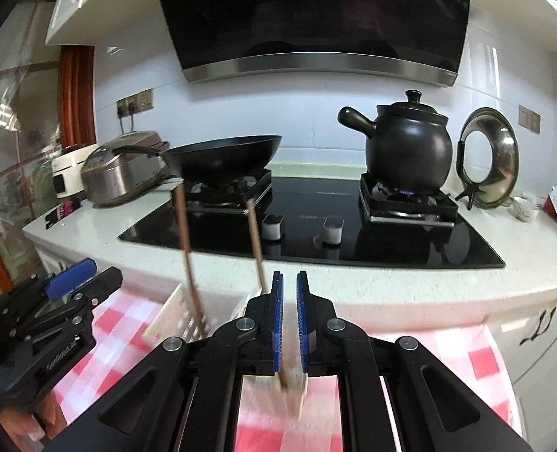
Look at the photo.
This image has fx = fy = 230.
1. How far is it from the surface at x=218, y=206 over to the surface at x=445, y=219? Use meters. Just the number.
0.514
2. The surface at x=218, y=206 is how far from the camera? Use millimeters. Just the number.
521
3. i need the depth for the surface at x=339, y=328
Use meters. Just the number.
0.077
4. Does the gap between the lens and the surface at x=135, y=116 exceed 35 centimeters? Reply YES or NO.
YES.
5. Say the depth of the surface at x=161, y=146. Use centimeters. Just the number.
75.7
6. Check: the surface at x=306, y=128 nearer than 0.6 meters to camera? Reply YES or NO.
NO.
